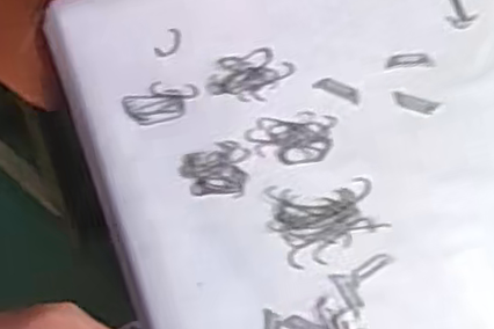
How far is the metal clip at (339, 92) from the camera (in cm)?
60.2
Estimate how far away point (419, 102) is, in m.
0.598
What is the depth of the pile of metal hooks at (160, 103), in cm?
59.4
